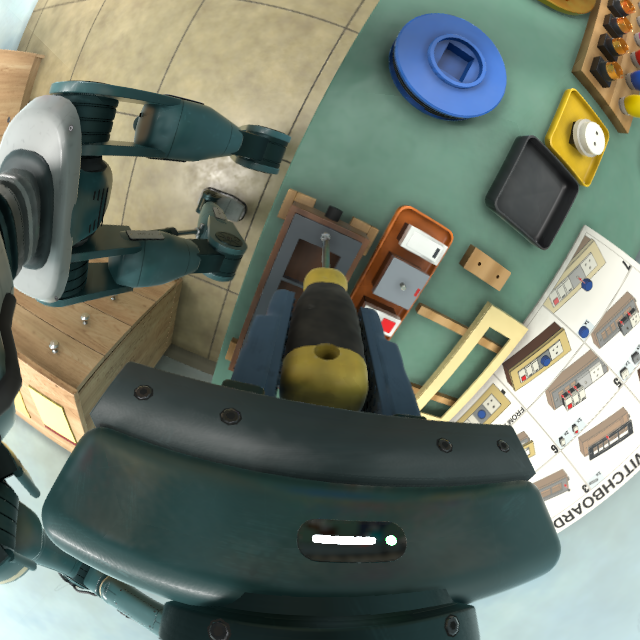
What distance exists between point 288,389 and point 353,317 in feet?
0.15

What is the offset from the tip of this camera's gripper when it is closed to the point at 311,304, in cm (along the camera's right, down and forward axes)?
(-0.6, -0.4, -2.5)

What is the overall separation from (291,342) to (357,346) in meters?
0.03

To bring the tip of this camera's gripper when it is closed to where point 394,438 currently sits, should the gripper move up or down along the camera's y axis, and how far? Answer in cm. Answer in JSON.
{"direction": "down", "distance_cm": 3.0}

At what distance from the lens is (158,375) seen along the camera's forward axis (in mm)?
60

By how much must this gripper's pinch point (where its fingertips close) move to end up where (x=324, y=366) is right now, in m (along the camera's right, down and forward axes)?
(0.000, 0.017, -0.060)

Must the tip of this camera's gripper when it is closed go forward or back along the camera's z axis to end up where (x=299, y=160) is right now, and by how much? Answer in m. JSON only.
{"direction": "forward", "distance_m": 0.127}

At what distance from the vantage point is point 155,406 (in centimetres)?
5.3

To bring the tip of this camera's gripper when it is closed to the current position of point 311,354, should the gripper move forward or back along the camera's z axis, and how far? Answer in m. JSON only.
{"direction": "back", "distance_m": 0.056}

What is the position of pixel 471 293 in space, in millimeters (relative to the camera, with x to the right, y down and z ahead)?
(203, -36, 354)

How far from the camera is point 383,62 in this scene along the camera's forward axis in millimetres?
219

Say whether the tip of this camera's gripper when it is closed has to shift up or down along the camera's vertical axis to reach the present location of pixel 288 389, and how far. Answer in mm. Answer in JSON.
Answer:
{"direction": "down", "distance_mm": 26}

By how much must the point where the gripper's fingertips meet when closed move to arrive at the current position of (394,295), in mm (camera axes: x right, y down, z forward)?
(81, -25, 165)

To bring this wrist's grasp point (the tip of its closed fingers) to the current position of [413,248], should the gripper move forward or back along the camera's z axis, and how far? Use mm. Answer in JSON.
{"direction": "forward", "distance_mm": 136}

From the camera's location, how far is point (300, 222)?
26.9 centimetres

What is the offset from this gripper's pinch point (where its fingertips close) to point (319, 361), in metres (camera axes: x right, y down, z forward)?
(-0.002, 0.016, -0.059)

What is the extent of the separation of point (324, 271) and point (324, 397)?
0.09 meters

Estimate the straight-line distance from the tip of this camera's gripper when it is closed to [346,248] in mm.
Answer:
148

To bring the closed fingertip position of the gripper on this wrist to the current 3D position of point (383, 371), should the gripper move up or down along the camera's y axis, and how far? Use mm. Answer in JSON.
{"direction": "down", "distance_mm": 21}

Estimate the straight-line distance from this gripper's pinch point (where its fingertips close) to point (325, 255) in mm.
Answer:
80
